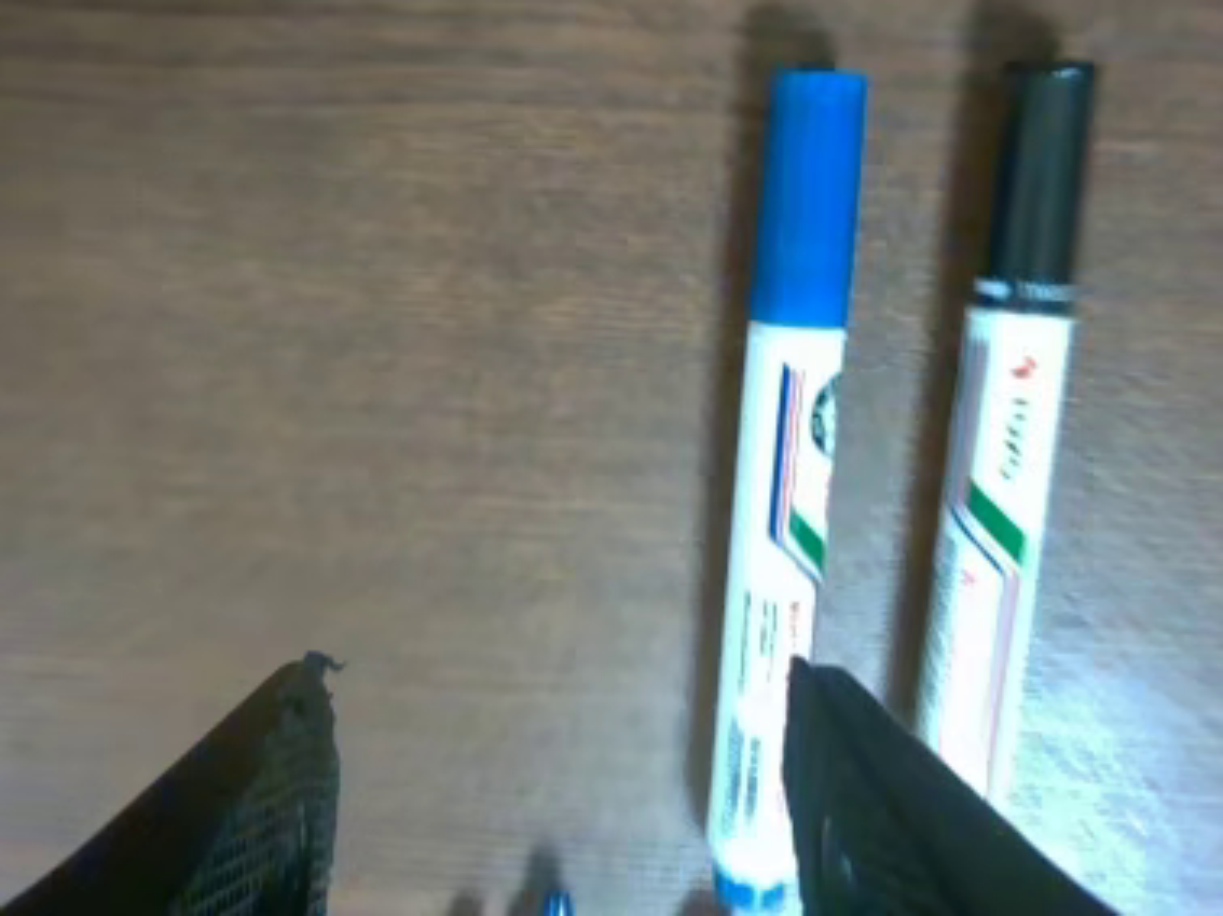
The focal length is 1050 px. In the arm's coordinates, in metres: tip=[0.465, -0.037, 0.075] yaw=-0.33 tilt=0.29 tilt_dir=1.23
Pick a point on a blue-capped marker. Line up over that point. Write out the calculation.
Blue-capped marker: at (816, 95)
Where the gripper would land: (566, 465)
Gap right in the picture ≈ 0.037 m
Gap up in the picture ≈ 0.060 m
Picture right, in the arm's axes = (cos(yaw), sin(yaw)) = (cos(-0.33), sin(-0.33)) = (0.946, -0.324)
Picture up, in the arm's axes = (-sin(yaw), cos(yaw)) = (0.324, 0.946)
Move = gap right · picture right + gap up · picture up = 0.037 · (0.946, -0.324) + 0.060 · (0.324, 0.946) = (0.054, 0.045) m
New position = tip + move = (0.465, -0.037) + (0.054, 0.045) = (0.519, 0.008) m
Length of the move = √(0.054² + 0.045²) = 0.070 m
Lined up to begin with (within 0.02 m)? 0.070 ≥ 0.02, so no
